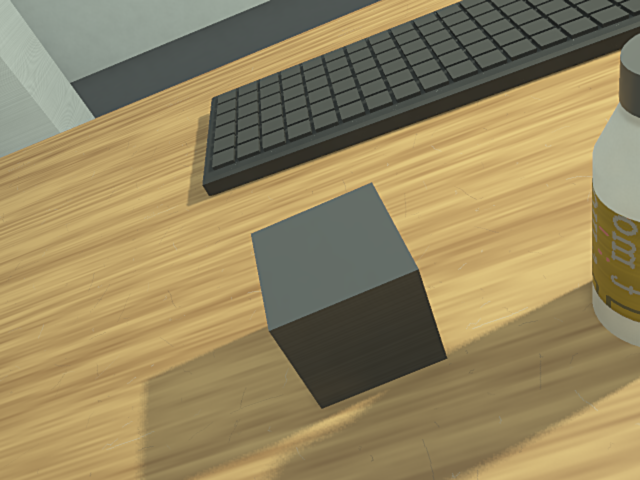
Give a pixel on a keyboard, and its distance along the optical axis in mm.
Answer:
(403, 80), 363 mm

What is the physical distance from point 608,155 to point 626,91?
0.82 inches

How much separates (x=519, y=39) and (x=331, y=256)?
0.238 meters

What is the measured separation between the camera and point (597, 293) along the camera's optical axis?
0.203 m

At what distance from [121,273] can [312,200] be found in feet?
0.437

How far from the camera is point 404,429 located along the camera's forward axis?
0.207 meters

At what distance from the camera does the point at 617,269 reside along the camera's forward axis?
7.08 inches

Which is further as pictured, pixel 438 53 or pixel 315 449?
pixel 438 53

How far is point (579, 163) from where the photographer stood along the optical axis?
0.905 feet

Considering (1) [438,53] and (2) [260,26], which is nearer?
(1) [438,53]

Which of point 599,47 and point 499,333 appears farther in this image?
point 599,47

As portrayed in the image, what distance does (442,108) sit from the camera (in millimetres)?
346

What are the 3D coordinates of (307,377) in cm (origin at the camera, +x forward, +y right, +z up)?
(21.0, -0.5, -5.4)

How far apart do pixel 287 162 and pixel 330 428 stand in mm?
194

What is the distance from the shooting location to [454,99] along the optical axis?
13.48 inches

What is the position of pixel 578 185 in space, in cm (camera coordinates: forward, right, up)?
(26.5, 12.9, 2.7)

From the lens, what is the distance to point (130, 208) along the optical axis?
0.401m

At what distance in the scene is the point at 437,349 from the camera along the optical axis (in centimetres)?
21.7
